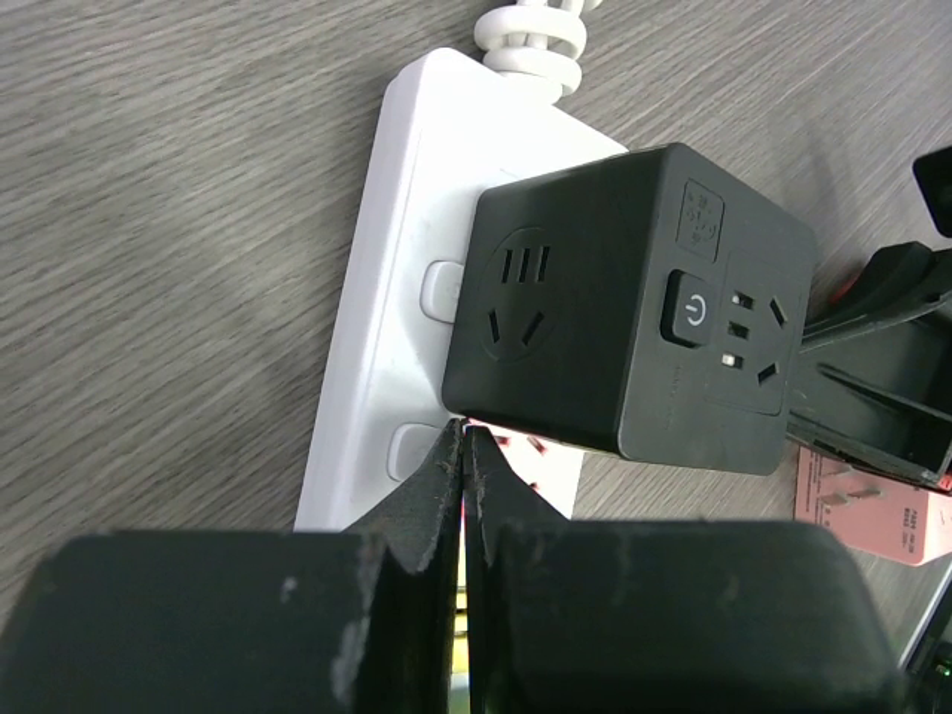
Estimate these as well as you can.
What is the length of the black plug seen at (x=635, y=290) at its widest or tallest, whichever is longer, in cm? 8.1 cm
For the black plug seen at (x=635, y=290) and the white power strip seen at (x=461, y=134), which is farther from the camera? The white power strip
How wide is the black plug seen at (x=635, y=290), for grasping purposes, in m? 0.056 m
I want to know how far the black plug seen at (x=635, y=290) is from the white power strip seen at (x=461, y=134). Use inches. 2.7 in
